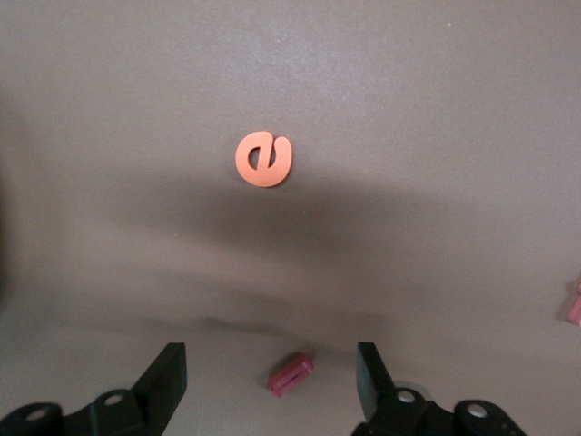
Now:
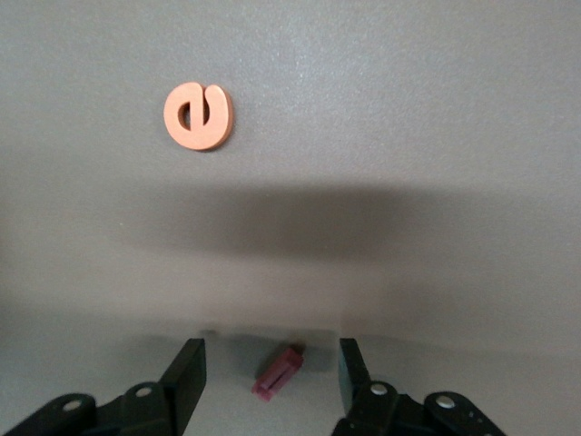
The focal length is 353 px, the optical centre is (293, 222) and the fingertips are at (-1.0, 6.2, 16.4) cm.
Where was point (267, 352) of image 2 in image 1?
[281, 356]
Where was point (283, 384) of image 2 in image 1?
[296, 384]
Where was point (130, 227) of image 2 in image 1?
[183, 237]
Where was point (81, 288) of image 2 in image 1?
[125, 281]
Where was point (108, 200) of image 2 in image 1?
[170, 214]
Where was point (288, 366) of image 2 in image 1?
[301, 370]
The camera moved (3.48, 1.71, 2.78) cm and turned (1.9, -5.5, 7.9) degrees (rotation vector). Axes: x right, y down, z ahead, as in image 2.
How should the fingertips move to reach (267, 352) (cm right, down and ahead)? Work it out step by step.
Same point in image 1: (281, 356)
Lens distortion: small
Corrected for the turn = (281, 356) rotated by (-1.9, 5.5, -7.9) degrees = (335, 368)
Parallax in x = 335 − 267 = 68 px
Pixels from centre = 335 − 293 = 42 px
Depth = (focal length × move right − pixels from centre × move ahead) ÷ parallax = (353 × 3.48 − 42 × 2.78) ÷ 68 = (1228.44 − 116.76) ÷ 68 = 1111.68 ÷ 68 = 16.3 cm
Right of the camera = (x − centre x) × depth ÷ focal length = (267 − 293) × 16.3 ÷ 353 = -1.2 cm
Down from the camera = (y − centre y) × depth ÷ focal length = (352 − 222) × 16.3 ÷ 353 = 6.0 cm
Offset = (right, down, depth) − fingertips = (-1.2, 6.0, 16.3) − (-1.0, 6.2, 16.4) = (-0.2, -0.2, -0.1) cm
Between the fingers? yes
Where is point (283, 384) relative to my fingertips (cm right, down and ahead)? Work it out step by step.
Same point in image 1: (296, 384)
Lens distortion: small
Corrected for the turn = (296, 384) rotated by (-1.9, 5.5, -7.9) degrees = (354, 395)
Parallax in x = 354 − 283 = 71 px
Pixels from centre = 354 − 293 = 61 px
Depth = (focal length × move right − pixels from centre × move ahead) ÷ parallax = (353 × 3.48 − 61 × 2.78) ÷ 71 = (1228.44 − 169.58) ÷ 71 = 1058.86 ÷ 71 = 14.9 cm
Right of the camera = (x − centre x) × depth ÷ focal length = (283 − 293) × 14.9 ÷ 353 = -0.4 cm
Down from the camera = (y − centre y) × depth ÷ focal length = (384 − 222) × 14.9 ÷ 353 = 6.8 cm
Offset = (right, down, depth) − fingertips = (-0.4, 6.8, 14.9) − (-1.0, 6.2, 16.4) = (0.6, 0.6, -1.5) cm
Between the fingers? yes
